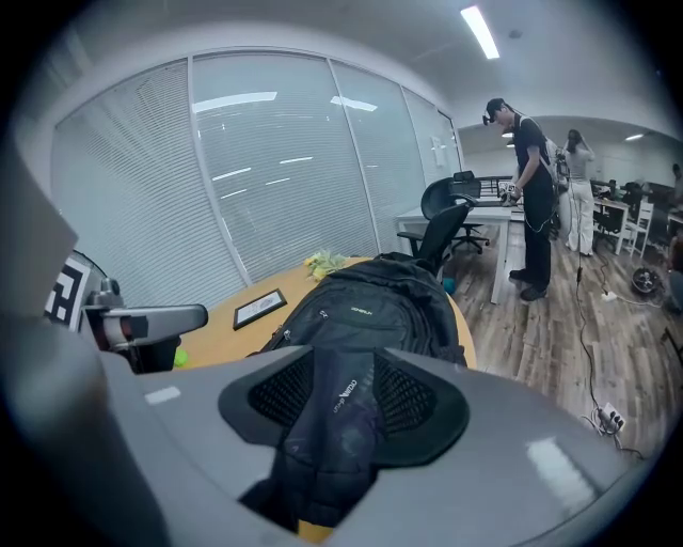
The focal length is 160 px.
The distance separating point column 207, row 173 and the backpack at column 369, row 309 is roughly 105.5 centimetres.
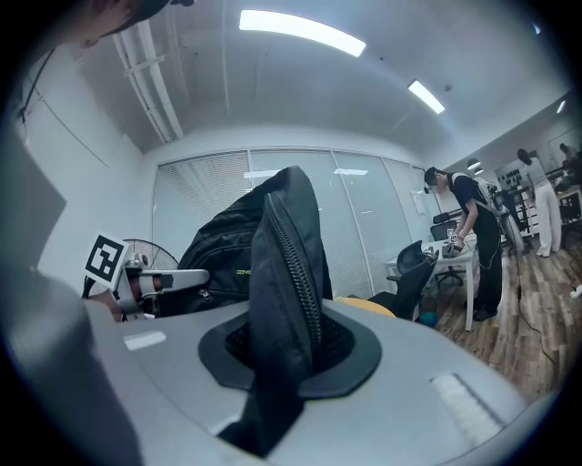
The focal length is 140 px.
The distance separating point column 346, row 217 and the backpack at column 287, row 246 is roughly 158.5 centimetres.
